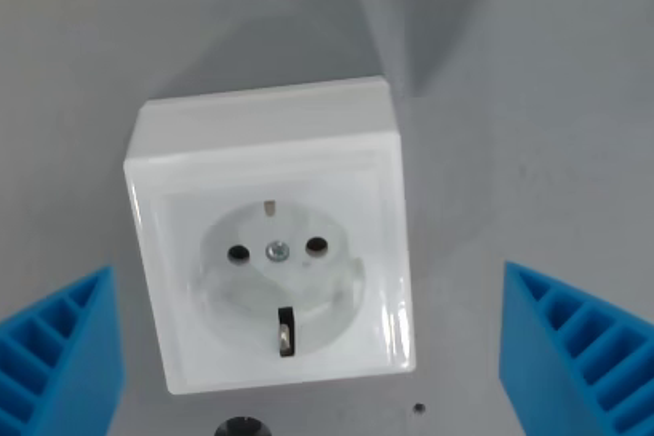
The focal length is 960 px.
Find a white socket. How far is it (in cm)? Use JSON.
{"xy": [267, 192], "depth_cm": 21.2}
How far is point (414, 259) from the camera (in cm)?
27.3
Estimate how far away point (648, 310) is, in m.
0.282
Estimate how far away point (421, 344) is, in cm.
28.5
